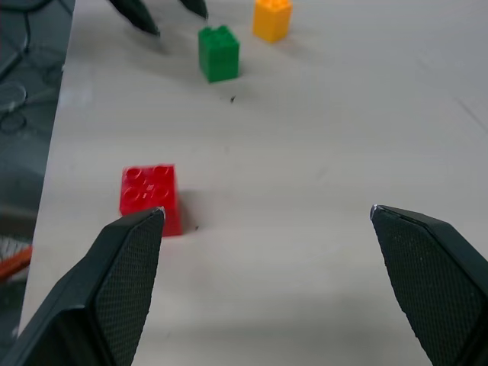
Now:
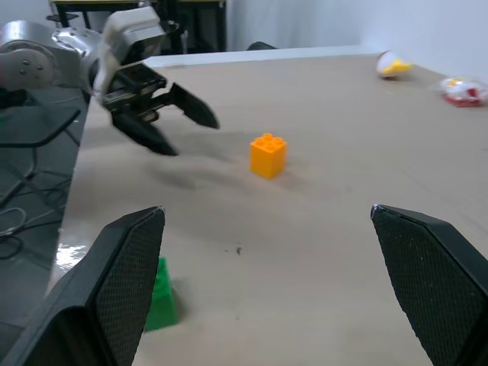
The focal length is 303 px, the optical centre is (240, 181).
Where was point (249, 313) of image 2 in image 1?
[235, 147]
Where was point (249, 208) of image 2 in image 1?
[247, 66]
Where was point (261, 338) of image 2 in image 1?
[243, 166]
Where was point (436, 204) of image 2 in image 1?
[432, 84]
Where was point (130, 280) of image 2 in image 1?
on the gripper
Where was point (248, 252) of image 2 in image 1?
[241, 102]
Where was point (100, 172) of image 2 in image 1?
[99, 20]
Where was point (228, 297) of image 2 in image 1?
[218, 134]
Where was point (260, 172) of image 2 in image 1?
[262, 35]
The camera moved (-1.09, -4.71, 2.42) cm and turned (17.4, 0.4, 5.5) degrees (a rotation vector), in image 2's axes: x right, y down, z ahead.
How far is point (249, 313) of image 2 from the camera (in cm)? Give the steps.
Same point in image 1: (235, 147)
Lens distortion: small
Without the rotation = (235, 147) rotated by (-17.4, -0.4, -5.5) degrees = (234, 240)
Disparity in y = 240 - 313 = -73 px
Pixels from centre = 240 - 181 = 59 px
Depth = (focal length * move down - pixels from centre * move ahead) / disparity = (303 * (-4.71) - 59 * 2.42) / (-73) = (-1427.13 - 142.78) / (-73) = -1569.91 / (-73) = 21.5 cm
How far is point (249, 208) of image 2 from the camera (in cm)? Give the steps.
Same point in image 1: (247, 66)
Lens distortion: small
Without the rotation = (247, 66) rotated by (-17.4, -0.4, -5.5) degrees = (238, 163)
Disparity in y = 163 - 208 = -45 px
Pixels from centre = 163 - 181 = -18 px
Depth = (focal length * move down - pixels from centre * move ahead) / disparity = (303 * (-4.71) - (-18) * 2.42) / (-45) = (-1427.13 - (-43.56)) / (-45) = -1383.57 / (-45) = 30.7 cm
